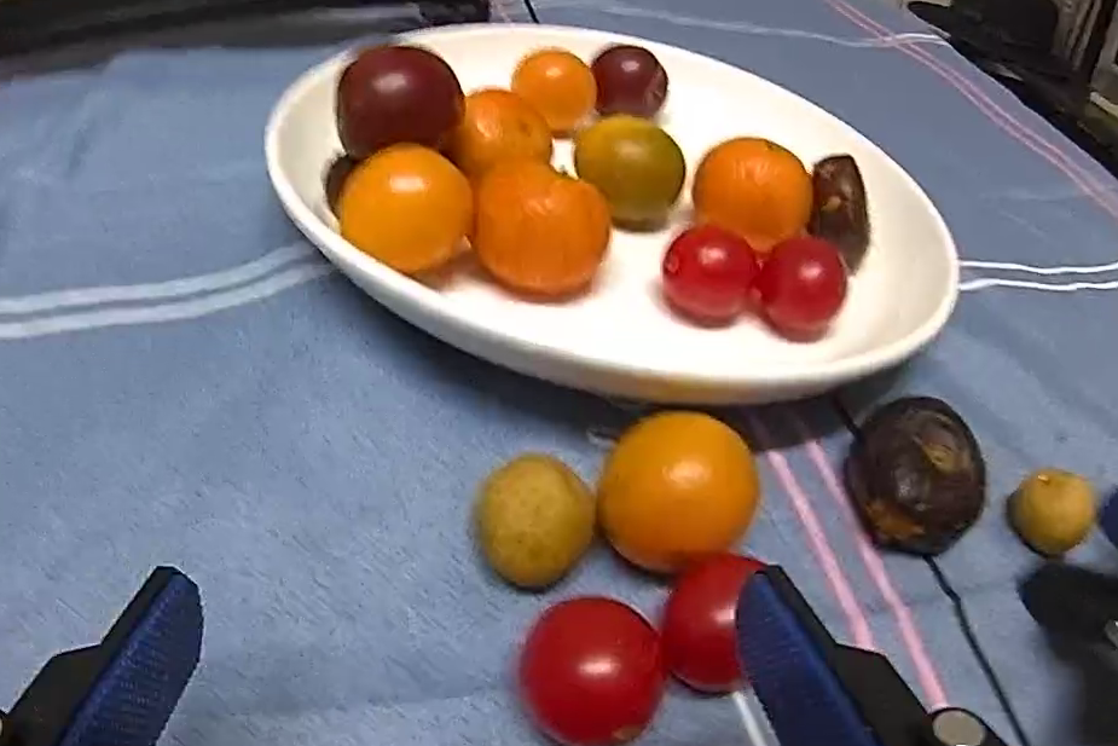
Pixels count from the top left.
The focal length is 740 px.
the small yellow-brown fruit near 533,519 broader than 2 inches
no
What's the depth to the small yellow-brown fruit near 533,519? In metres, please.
I'd say 0.154 metres.
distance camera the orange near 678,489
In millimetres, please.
Estimated at 151 millimetres.
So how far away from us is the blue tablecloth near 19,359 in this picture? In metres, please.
Estimated at 0.204 metres.
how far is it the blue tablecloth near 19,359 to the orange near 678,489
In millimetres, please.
They're about 195 millimetres apart.
